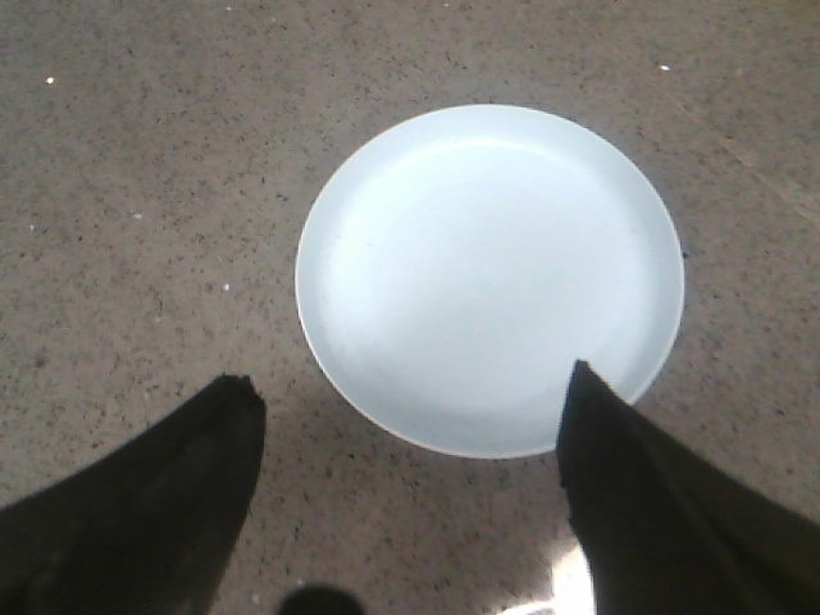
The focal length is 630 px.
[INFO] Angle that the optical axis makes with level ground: 71 deg
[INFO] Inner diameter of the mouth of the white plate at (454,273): 7 inches
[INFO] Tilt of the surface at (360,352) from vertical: 69 deg
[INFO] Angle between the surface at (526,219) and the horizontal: 0 deg
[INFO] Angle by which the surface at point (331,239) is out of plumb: 57 deg
